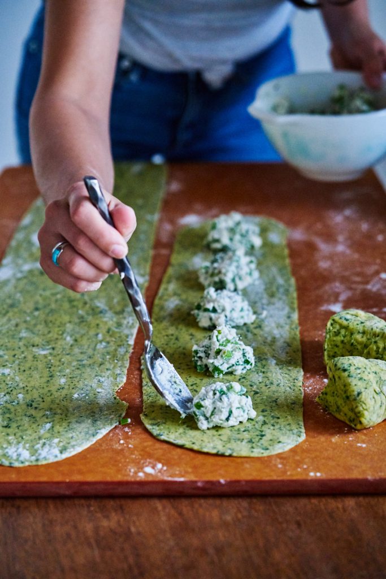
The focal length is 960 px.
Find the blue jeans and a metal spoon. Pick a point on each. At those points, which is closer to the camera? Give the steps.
Blue jeans: at (171, 108), depth ~ 116.1 cm
Metal spoon: at (137, 301), depth ~ 73.6 cm
Compare the depths: 73.6 < 116.1
Closer to the camera: metal spoon
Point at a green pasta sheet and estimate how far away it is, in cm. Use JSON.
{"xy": [260, 335], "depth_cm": 84.6}
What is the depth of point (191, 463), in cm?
70.6
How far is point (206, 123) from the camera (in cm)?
119.1
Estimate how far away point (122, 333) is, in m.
0.856
